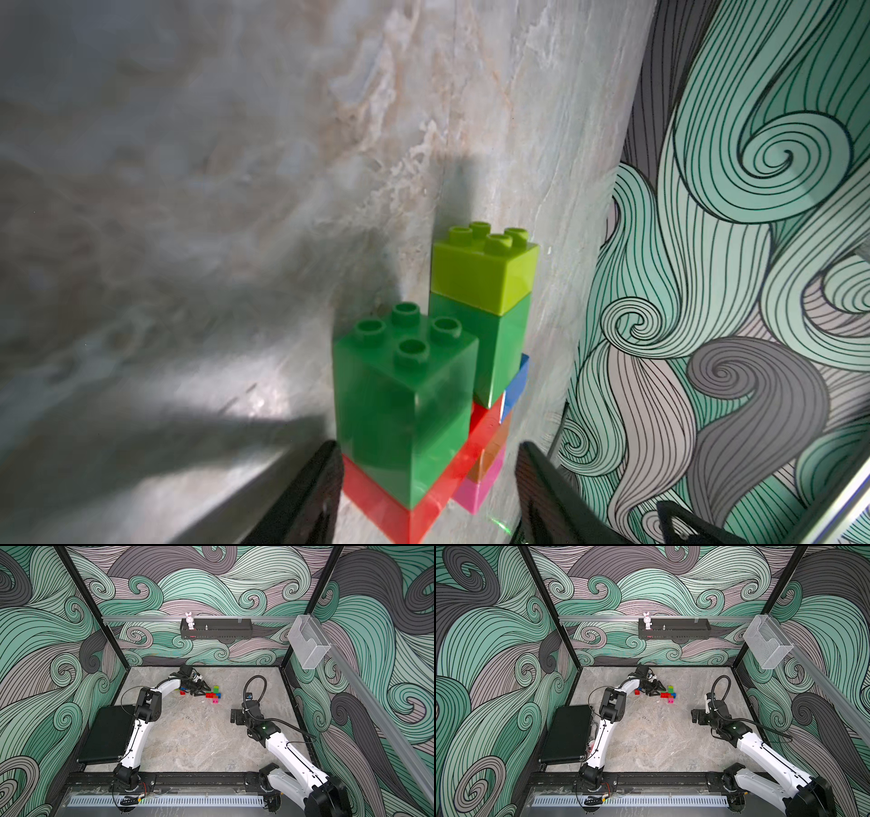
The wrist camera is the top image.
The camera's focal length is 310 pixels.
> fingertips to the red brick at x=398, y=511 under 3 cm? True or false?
True
